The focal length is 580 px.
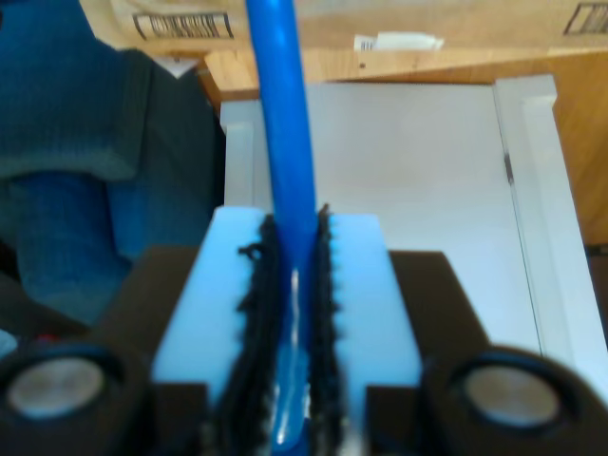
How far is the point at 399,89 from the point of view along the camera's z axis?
2178mm

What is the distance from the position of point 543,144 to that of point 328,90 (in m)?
0.804

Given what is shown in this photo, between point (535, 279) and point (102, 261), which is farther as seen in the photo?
point (535, 279)

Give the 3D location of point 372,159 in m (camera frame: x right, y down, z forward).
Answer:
(0.219, -0.236, 2.043)

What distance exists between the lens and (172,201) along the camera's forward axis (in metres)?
1.587

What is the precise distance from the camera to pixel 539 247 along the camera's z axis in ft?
6.277

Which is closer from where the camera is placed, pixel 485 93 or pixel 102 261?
pixel 102 261

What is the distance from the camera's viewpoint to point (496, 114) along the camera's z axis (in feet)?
7.027

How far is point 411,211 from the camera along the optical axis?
1.953 metres

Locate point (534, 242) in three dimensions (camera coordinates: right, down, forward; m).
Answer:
(0.736, 0.055, 1.919)

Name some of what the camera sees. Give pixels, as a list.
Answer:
- cable [281,114]

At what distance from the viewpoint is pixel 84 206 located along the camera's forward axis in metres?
1.308

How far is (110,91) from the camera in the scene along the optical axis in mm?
1359

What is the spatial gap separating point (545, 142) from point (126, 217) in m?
1.498

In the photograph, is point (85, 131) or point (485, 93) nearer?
point (85, 131)

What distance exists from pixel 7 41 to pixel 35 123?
0.840 ft

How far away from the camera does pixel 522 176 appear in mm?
2029

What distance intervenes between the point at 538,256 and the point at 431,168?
45.6 centimetres
